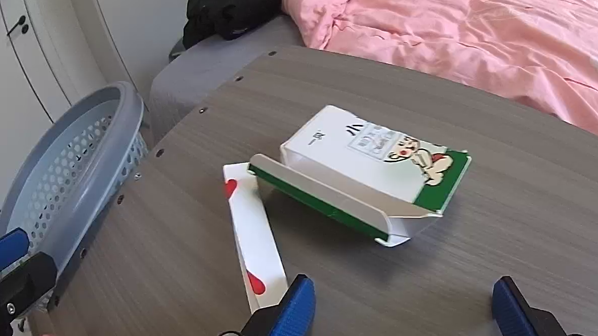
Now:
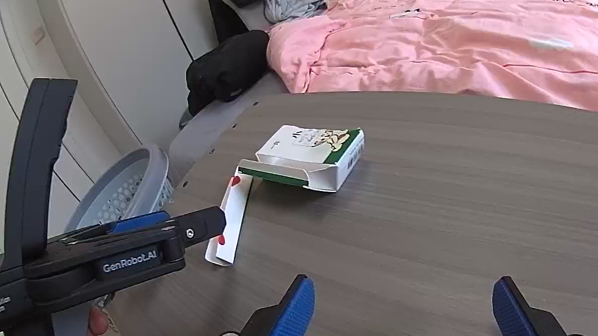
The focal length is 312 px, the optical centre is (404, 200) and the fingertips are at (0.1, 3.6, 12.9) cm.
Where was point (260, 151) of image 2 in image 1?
[288, 144]
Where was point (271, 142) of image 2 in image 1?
[310, 132]
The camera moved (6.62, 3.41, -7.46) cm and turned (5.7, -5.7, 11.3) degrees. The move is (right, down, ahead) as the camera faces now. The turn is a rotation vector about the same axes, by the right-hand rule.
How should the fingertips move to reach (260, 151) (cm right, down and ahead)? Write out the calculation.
Same point in image 1: (288, 144)
Lens distortion: too large to triangulate
Depth ≈ 21.4 cm
Right of the camera ≈ -10.8 cm
Down from the camera ≈ -3.7 cm
From the fingertips = (right, down, depth) - fingertips = (-10.8, -3.7, 21.4) - (0.1, 3.6, 12.9) = (-10.9, -7.3, 8.5) cm
Is that point where the fingertips would close? no
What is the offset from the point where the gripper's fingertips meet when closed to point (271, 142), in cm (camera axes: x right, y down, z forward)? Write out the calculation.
Same point in image 1: (310, 132)
Lens distortion: too large to triangulate
Depth ≈ 21.9 cm
Right of the camera ≈ -10.1 cm
Down from the camera ≈ -4.4 cm
From the fingertips = (right, down, depth) - fingertips = (-10.1, -4.4, 21.9) - (0.1, 3.6, 12.9) = (-10.2, -8.0, 9.0) cm
Is that point where the fingertips would close? no
